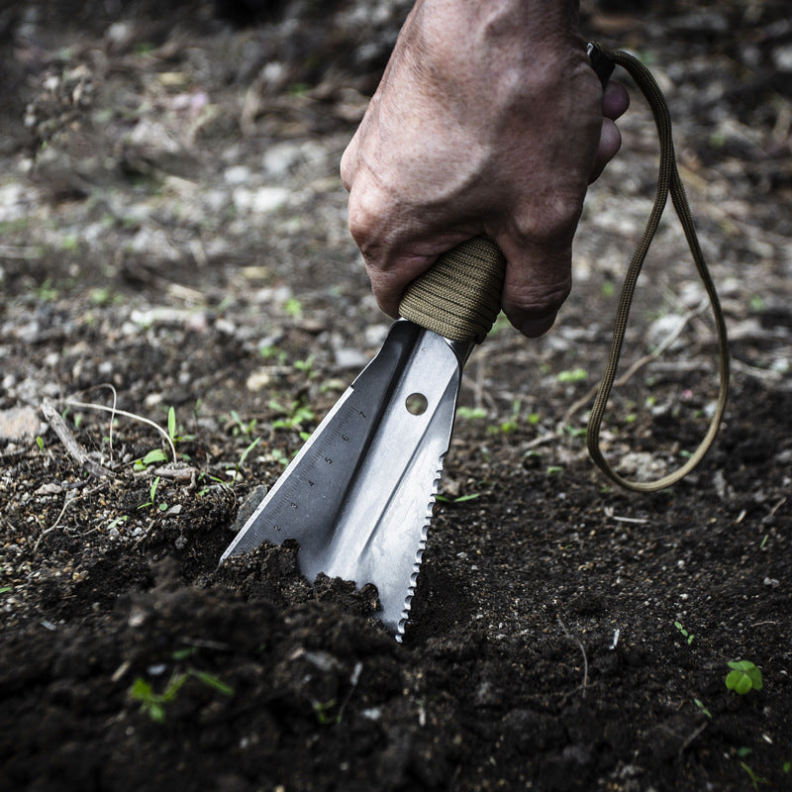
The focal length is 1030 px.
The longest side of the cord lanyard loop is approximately 164 millimetres.
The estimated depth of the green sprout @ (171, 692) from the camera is 308 millimetres.
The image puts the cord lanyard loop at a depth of 400 millimetres.
